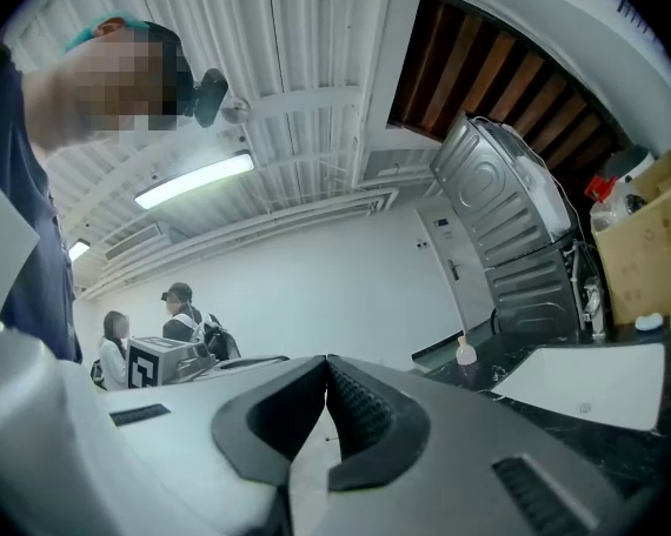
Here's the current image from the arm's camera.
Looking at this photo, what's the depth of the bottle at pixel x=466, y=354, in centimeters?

56.7 cm

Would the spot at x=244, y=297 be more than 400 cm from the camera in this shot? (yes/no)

no

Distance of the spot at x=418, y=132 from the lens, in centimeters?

141.1 cm

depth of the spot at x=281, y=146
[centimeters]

149.6 cm

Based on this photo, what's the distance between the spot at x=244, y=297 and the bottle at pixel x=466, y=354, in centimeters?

245.5 cm

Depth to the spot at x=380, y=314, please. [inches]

89.3 in

